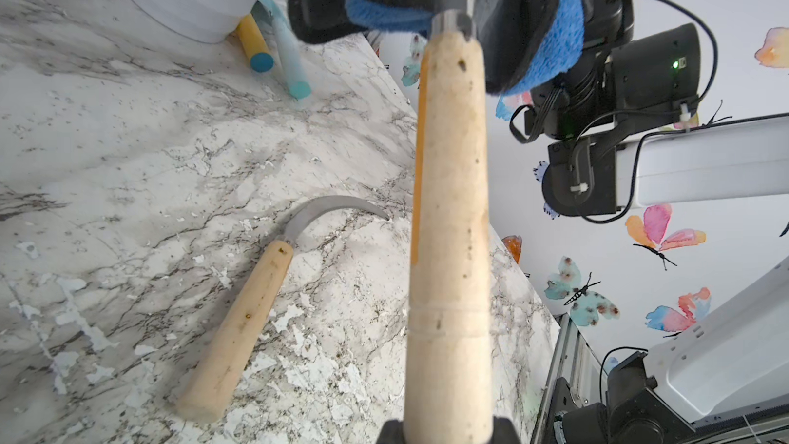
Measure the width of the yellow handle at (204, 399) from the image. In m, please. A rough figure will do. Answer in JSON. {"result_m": 0.02}
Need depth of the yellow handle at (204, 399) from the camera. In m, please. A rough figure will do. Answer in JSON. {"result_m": 0.17}
